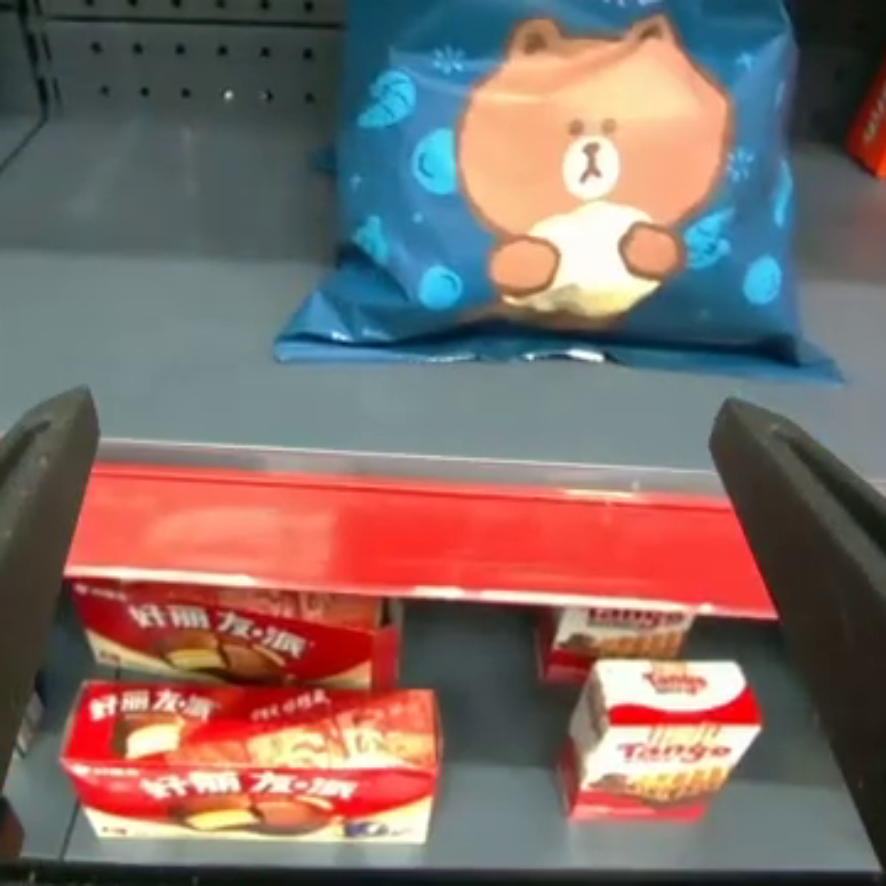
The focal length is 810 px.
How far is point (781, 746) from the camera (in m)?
0.59
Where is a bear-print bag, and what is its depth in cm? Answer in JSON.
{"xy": [567, 183], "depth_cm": 26.0}
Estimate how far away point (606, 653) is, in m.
0.60
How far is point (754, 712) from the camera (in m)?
0.49
